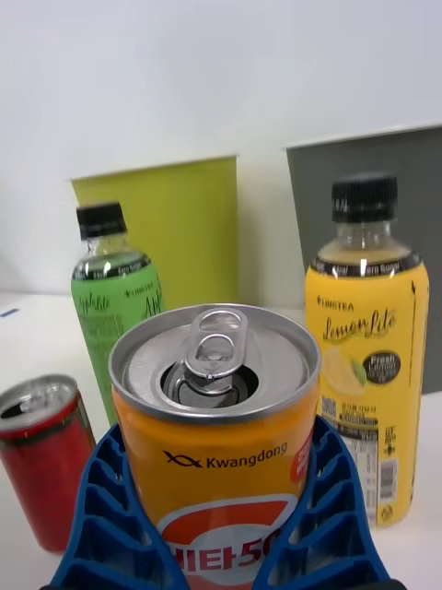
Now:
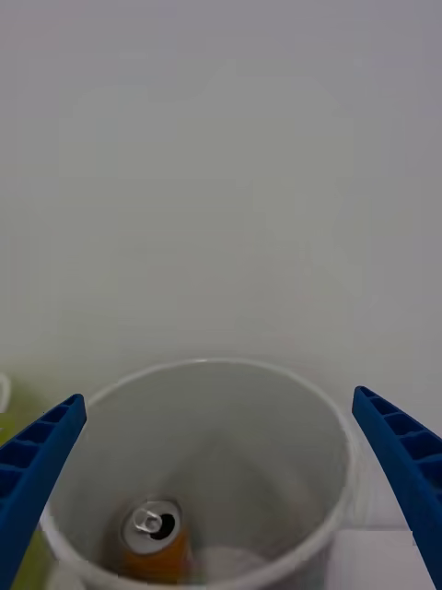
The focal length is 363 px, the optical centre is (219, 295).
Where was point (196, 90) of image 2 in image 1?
out of view
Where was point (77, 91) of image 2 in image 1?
out of view
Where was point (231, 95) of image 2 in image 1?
out of view
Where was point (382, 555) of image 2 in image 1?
out of view
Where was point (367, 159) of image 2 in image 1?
out of view
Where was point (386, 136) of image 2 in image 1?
out of view
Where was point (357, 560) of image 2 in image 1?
out of view
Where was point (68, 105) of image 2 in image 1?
out of view
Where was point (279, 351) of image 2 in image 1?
out of view
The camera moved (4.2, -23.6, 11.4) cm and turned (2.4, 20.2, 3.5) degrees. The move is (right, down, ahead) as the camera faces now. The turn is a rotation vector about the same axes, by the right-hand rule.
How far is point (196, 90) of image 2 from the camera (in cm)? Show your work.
Same point in image 1: out of view, so can't triangulate
Estimated depth ≈ 27.6 cm
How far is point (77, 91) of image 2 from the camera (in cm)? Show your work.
Same point in image 1: out of view, so can't triangulate
Estimated depth ≈ 28.3 cm
